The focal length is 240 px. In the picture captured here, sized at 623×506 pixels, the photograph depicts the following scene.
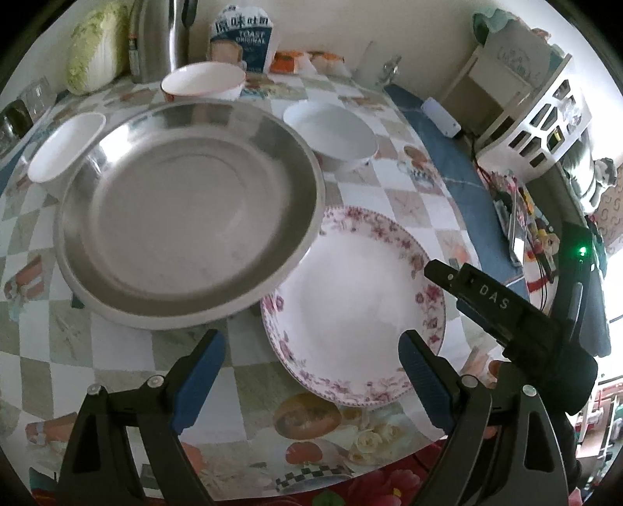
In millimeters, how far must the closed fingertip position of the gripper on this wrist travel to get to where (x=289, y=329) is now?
62

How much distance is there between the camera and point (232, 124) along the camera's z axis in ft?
0.695

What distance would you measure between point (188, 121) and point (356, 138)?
200 millimetres

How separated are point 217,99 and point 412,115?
44.9 centimetres

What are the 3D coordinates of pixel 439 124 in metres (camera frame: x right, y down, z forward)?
(0.322, -0.359, 0.455)

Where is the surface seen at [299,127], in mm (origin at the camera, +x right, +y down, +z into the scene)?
(-14, -168, 252)

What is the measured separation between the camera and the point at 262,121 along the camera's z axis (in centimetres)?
21.0

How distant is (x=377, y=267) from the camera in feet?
0.785

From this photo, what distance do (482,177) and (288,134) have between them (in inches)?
19.86

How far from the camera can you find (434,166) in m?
0.370

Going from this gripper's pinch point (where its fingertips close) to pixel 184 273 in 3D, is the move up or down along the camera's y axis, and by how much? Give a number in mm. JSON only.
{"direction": "up", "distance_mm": 30}

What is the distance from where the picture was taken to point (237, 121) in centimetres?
21.1

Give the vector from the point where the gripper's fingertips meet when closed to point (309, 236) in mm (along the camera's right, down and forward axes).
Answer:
(-1, -56, 34)

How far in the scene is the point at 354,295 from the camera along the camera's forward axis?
22.1cm

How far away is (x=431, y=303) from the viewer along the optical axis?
0.225 metres

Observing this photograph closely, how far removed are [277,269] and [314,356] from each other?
0.281 ft

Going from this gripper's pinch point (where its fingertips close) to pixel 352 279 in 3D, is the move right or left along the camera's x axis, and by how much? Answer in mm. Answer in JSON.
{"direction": "right", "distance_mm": 41}

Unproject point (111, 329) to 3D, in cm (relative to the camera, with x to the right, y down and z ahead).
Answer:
(-17.2, 5.3, 14.8)

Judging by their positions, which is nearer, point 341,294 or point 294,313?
point 294,313

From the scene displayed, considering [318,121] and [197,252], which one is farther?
[318,121]

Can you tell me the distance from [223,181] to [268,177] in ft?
0.145

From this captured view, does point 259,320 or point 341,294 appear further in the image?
point 341,294

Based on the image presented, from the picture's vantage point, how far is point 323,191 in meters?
0.187

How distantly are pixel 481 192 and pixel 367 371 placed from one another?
46.1 cm

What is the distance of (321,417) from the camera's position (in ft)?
0.554
